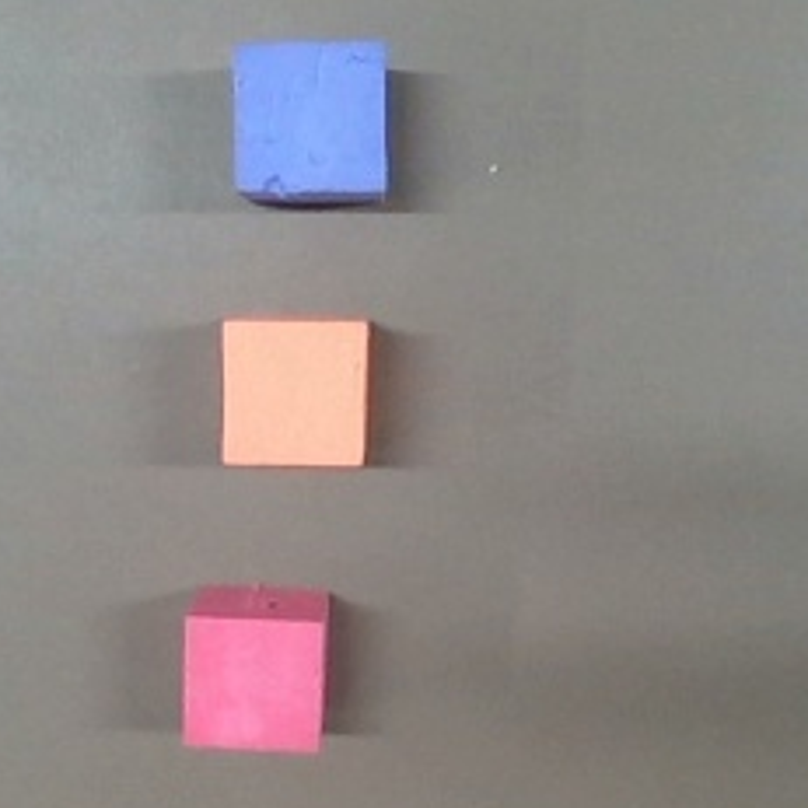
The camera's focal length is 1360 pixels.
Question: How far does the camera sit from the purple cube @ [309, 124]?
Options: 549 millimeters | 2477 millimeters | 1166 millimeters | 5262 millimeters
Answer: 549 millimeters

Question: How far does the camera sit from the orange block @ [295, 393]?
Options: 566 millimeters | 261 millimeters | 120 millimeters | 55 millimeters
Answer: 566 millimeters

Question: How far does the camera sit from the red-pink cube @ [257, 673]?
Options: 2181 millimeters | 591 millimeters | 1135 millimeters | 4192 millimeters
Answer: 591 millimeters

Question: For a two-finger grasp, how wide is the orange block @ [295, 393]?
Options: 111 millimeters | 61 millimeters
Answer: 61 millimeters

Question: Can you estimate how far the purple cube @ [309, 124] is from the orange block @ [295, 393]?
Options: 109 millimeters | 66 millimeters
Answer: 109 millimeters

